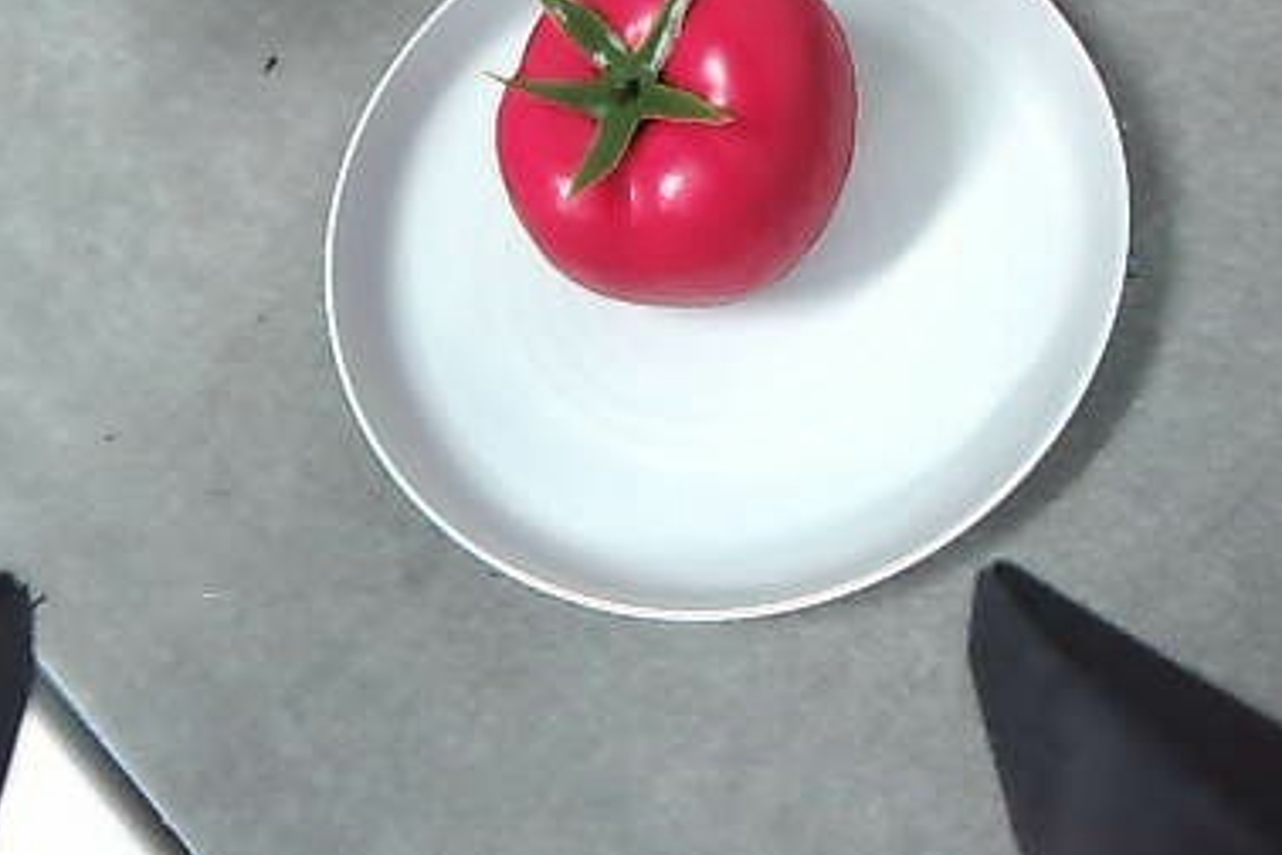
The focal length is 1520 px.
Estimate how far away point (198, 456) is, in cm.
39.1
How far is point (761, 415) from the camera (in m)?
0.347
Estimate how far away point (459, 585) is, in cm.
35.7
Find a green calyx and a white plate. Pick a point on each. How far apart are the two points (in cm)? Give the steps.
Green calyx: at (629, 93), depth ~ 31.4 cm
White plate: at (758, 456), depth ~ 34.4 cm
Offset across the image ~ 8.5 cm
Depth offset = 34.4 - 31.4 = 3.0 cm
Straight-line distance = sqrt(offset across the image**2 + depth offset**2) = sqrt(8.5**2 + 3.0**2) = 9.0 cm
